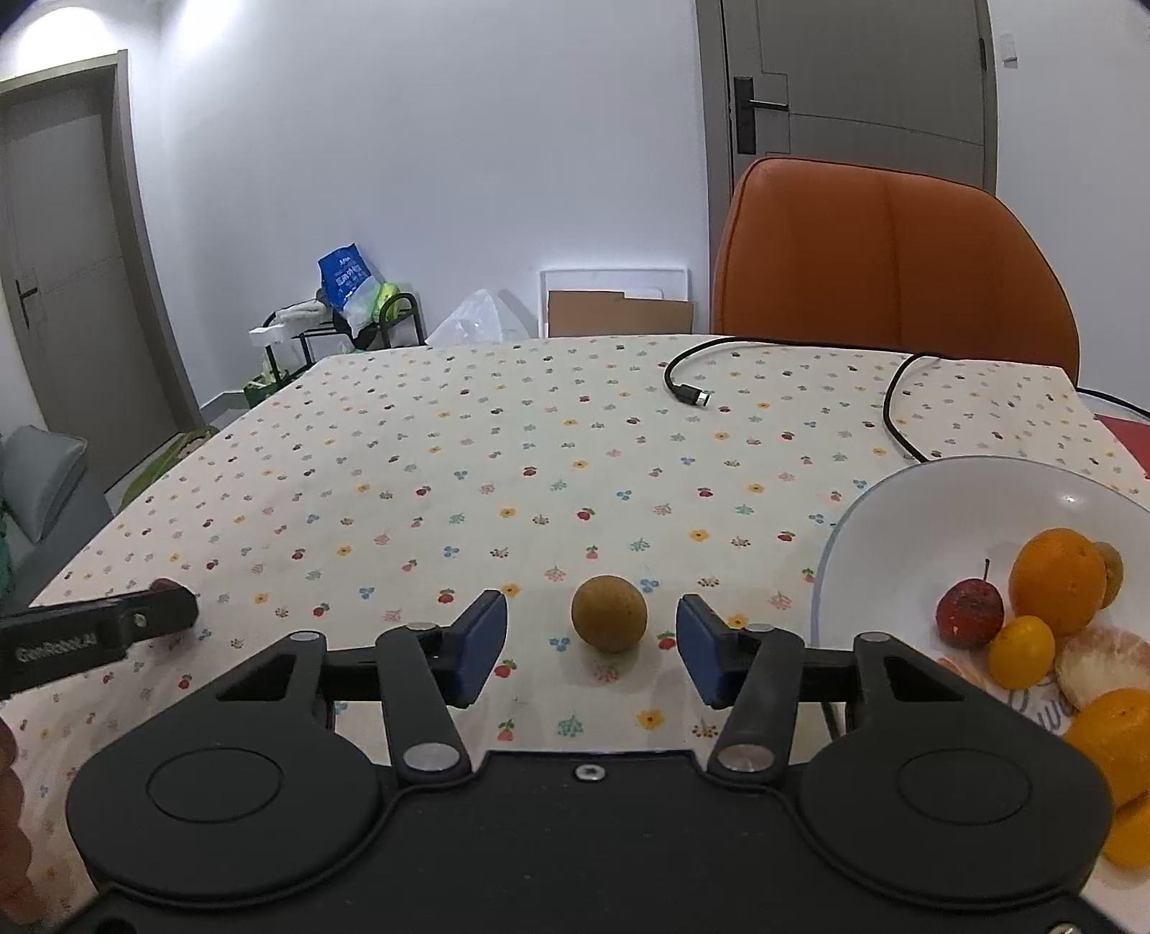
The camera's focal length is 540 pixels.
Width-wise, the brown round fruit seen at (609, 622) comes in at 2.7cm.
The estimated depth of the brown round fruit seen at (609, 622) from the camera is 17.1cm.
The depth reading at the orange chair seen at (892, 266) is 49.8cm.
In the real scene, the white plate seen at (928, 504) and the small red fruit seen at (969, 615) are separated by 4.9cm, point to point.
